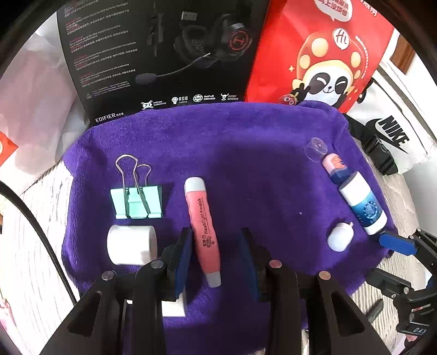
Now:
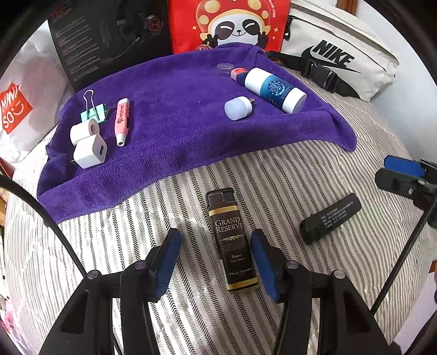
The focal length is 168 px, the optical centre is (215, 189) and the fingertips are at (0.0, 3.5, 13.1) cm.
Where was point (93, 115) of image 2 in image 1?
[138, 201]
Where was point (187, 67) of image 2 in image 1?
[272, 128]
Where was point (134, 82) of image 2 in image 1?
[196, 135]
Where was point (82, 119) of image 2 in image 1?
[116, 205]
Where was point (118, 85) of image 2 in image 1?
[170, 134]
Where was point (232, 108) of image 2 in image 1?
[338, 242]
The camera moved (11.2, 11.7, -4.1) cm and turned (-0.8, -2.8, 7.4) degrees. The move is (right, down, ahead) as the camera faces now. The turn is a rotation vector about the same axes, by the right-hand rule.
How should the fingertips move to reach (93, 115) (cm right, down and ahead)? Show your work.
Match in image 1: (138, 201)
Lens distortion: too large to triangulate
Depth by eye ≈ 16.7 cm
Right of the camera ≈ -16.7 cm
Down from the camera ≈ -10.2 cm
From the fingertips = (right, down, depth) − fingertips = (-16.7, -10.2, 16.7) − (0.0, 3.5, 13.1) = (-16.7, -13.7, 3.6) cm
Between the fingers? no
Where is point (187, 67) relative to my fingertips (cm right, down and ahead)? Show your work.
Match in image 1: (272, 128)
Lens distortion: too large to triangulate
Depth by eye ≈ 22.0 cm
Right of the camera ≈ -4.6 cm
Down from the camera ≈ -20.0 cm
From the fingertips = (right, down, depth) − fingertips = (-4.6, -20.0, 22.0) − (0.0, 3.5, 13.1) = (-4.6, -23.5, 8.9) cm
Between the fingers? no
